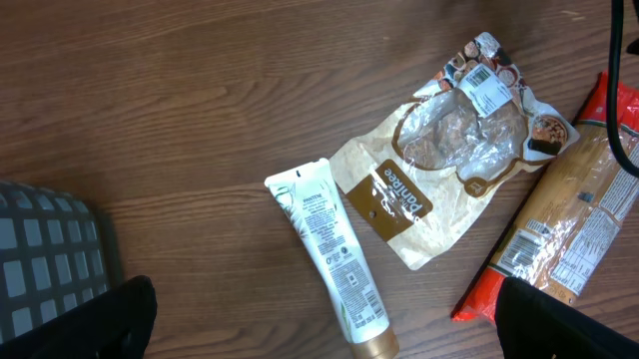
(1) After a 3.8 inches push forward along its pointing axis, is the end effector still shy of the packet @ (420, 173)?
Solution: yes
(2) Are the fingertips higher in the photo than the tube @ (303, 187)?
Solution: No.
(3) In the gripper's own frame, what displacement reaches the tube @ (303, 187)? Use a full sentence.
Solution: The gripper should go 0.7 inches left, 3.4 inches down and 9.3 inches forward.
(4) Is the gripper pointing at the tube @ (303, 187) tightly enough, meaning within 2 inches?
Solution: no
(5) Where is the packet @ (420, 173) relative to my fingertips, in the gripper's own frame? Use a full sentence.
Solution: Move the gripper 4.1 inches right, 2.7 inches down and 9.2 inches forward.
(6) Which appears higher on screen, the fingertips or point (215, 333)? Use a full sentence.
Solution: The fingertips are higher in the 2D image.
